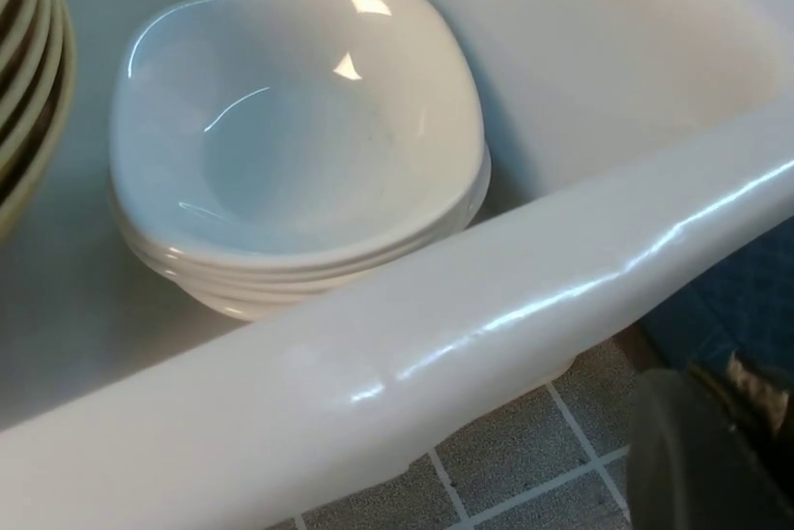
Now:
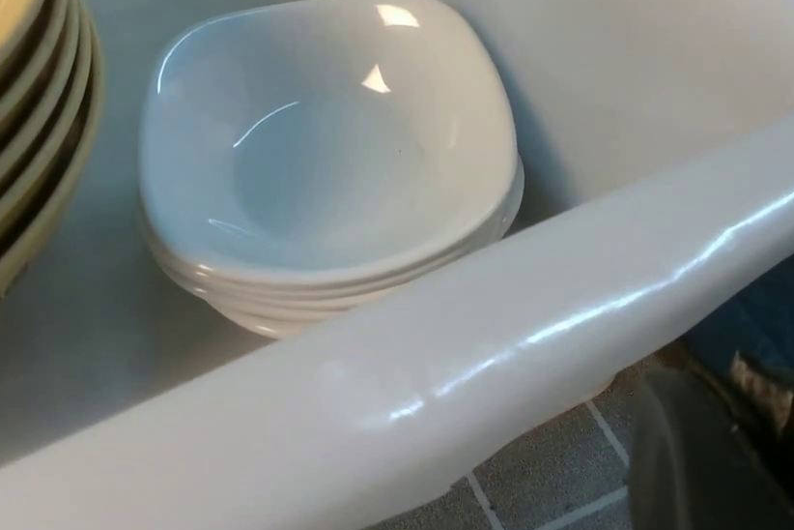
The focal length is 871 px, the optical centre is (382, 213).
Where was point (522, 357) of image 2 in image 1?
[479, 343]
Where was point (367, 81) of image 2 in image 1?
[338, 68]
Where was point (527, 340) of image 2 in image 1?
[485, 328]
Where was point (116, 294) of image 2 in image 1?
[86, 275]
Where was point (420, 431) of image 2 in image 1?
[382, 413]
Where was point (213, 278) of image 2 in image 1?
[184, 260]
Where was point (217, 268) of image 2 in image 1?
[188, 251]
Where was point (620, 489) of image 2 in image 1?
[577, 469]
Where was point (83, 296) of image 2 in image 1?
[53, 277]
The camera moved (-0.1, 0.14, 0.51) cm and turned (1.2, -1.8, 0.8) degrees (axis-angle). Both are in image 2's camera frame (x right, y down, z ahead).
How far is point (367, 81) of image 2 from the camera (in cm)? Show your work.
Match in image 1: (338, 68)
Lens distortion: small
Corrected for the turn = (338, 68) rotated by (-1.2, 1.8, -0.8) degrees = (364, 87)
Disparity in y = 87 − 81 = 6 px, too small to triangulate
Depth ≈ 33.0 cm
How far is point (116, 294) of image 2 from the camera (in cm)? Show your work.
Match in image 1: (86, 275)
Lens distortion: small
Corrected for the turn = (86, 275) rotated by (-1.2, 1.8, -0.8) degrees = (117, 297)
Disparity in y = 297 − 294 = 3 px, too small to triangulate
Depth ≈ 32.5 cm
